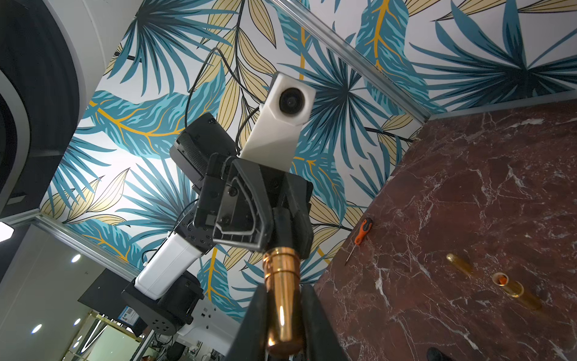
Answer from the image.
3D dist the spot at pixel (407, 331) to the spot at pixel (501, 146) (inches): 15.0
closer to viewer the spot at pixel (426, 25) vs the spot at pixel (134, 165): spot at pixel (426, 25)
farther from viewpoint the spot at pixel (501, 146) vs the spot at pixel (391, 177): spot at pixel (391, 177)
